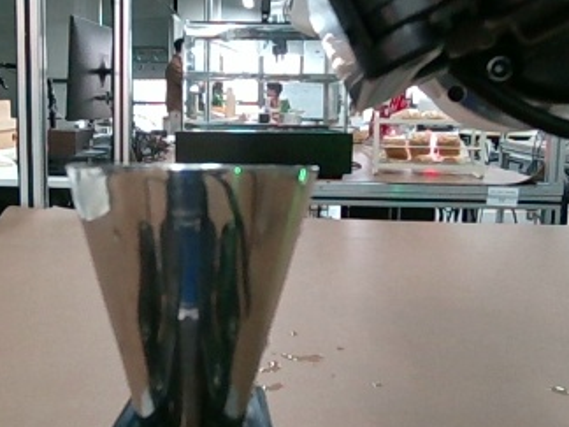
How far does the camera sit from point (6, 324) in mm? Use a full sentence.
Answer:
The photo places point (6, 324) at a depth of 609 mm.
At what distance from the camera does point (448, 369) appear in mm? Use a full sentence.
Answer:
The distance between the lens and point (448, 369) is 545 mm.
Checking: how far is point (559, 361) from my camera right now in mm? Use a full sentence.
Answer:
Point (559, 361) has a depth from the camera of 572 mm.
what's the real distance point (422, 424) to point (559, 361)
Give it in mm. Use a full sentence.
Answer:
Point (422, 424) and point (559, 361) sit about 182 mm from each other.
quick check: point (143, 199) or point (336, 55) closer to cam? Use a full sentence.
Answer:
Comparing point (143, 199) with point (336, 55), the nearer to the camera is point (143, 199).
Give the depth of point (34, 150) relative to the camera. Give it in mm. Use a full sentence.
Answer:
In this image, the depth of point (34, 150) is roughly 1174 mm.
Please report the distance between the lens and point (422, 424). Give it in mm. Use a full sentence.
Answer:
Measured from the camera, point (422, 424) is 451 mm away.
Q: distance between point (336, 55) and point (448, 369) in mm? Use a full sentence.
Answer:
The vector from point (336, 55) to point (448, 369) has a length of 395 mm.
